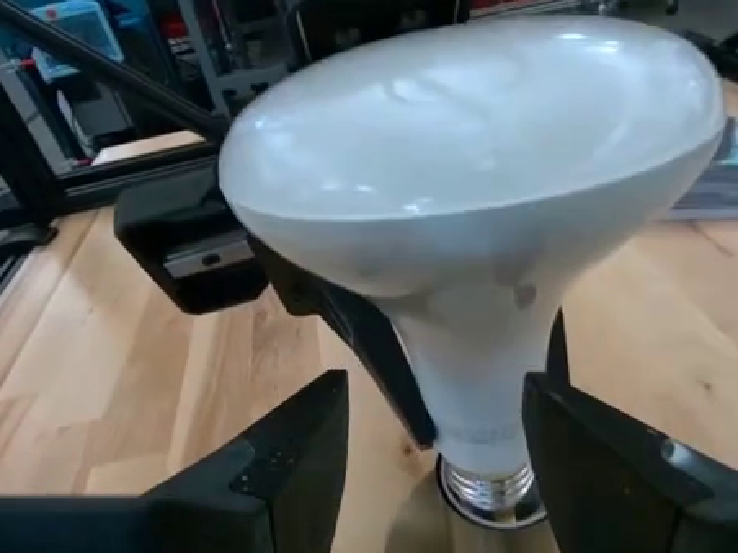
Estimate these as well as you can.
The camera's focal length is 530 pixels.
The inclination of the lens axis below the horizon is 36°.
